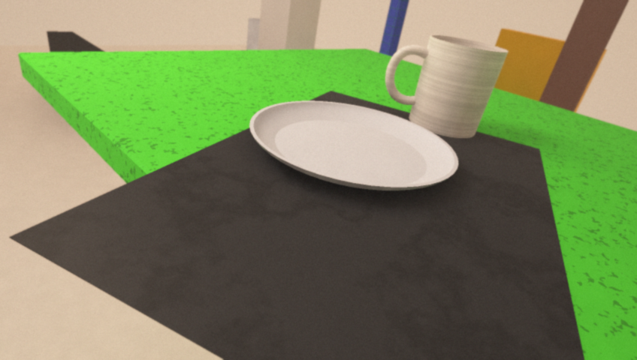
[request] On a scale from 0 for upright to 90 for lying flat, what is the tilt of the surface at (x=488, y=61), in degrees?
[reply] 1
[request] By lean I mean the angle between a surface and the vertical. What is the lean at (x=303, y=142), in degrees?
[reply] 90
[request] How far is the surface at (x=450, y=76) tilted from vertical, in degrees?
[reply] 1
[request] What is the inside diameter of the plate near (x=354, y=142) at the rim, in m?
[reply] 0.169
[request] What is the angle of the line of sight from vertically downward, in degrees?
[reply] 62
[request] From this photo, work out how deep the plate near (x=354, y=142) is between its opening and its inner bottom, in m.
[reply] 0.013
